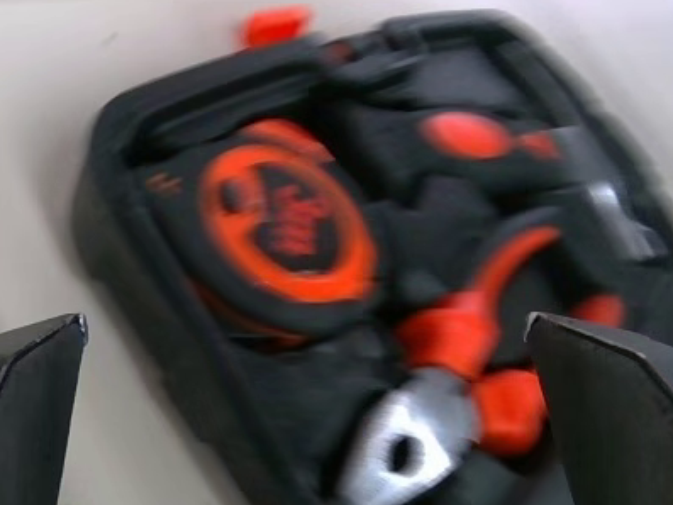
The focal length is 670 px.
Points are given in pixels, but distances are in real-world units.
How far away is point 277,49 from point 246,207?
2.67 inches

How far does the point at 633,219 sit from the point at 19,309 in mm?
232

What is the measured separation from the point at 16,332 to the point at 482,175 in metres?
0.174

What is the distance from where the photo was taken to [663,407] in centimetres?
7.6

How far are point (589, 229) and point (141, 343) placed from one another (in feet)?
0.561

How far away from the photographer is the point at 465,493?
173 mm

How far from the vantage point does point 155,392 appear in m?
0.153

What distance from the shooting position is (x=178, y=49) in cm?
20.5

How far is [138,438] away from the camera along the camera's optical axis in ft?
0.477

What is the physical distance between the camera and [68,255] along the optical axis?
15.4 centimetres

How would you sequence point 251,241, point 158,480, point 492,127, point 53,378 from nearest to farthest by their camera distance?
point 53,378, point 158,480, point 251,241, point 492,127

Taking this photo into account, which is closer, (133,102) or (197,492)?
(197,492)

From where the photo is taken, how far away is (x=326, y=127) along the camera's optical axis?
0.723 feet

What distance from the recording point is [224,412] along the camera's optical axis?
15.1 centimetres

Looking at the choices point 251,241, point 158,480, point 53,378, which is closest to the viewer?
point 53,378

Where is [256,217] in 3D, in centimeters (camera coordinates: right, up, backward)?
(-2.1, 0.9, -17.3)

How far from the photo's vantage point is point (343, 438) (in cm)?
16.1

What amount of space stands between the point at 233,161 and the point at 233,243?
2.5cm

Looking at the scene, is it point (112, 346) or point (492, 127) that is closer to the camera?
point (112, 346)

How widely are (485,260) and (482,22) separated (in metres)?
0.130

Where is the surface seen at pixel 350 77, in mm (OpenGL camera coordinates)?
(4, 56, -222)

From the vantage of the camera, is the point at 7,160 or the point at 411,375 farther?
the point at 411,375

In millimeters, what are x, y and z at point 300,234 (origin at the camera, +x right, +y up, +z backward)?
(-10, 5, -178)
